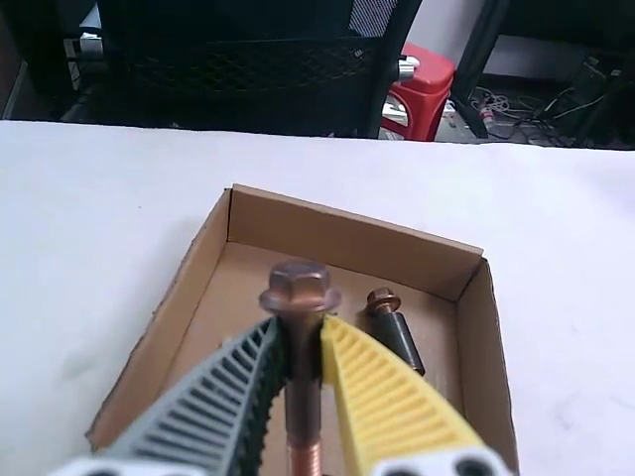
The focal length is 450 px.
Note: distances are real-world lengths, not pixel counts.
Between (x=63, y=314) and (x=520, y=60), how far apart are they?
1890 millimetres

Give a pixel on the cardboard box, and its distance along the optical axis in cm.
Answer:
(347, 225), 26.4 cm

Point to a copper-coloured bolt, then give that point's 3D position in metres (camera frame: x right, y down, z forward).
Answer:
[300, 290], at (-0.005, 0.014, 0.118)

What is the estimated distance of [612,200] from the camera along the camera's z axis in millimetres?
382

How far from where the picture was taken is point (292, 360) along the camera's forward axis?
124mm

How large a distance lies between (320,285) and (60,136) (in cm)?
30.3

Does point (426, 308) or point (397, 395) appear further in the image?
point (426, 308)

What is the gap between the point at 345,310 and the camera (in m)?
0.264

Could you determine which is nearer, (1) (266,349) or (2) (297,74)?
(1) (266,349)

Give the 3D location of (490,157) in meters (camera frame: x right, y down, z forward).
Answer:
(0.155, -0.072, 0.401)

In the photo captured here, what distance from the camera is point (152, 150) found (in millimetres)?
339

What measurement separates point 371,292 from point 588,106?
1.601 meters

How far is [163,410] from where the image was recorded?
0.091 meters

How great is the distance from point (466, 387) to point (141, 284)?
7.40 inches

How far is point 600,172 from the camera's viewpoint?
0.411 metres

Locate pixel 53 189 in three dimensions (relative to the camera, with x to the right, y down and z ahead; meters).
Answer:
(-0.173, -0.031, 0.295)

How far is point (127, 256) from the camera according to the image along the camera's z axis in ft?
0.874

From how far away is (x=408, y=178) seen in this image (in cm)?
36.3

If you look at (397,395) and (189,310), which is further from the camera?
(189,310)
